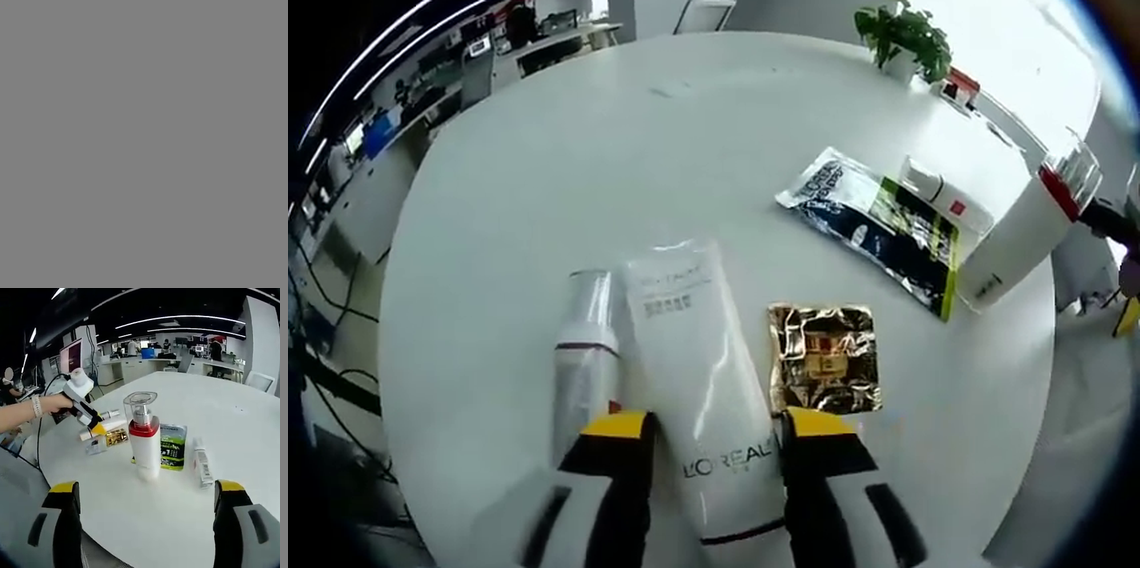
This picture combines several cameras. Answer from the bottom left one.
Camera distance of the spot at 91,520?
Close to 6.5 inches.
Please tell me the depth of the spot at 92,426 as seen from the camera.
It's about 13.1 inches away.
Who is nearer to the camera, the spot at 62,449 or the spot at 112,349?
Going with the spot at 62,449.
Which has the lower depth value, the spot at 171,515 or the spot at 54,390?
The spot at 171,515 is nearer the lens.
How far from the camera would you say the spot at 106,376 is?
It's 135.3 inches away.
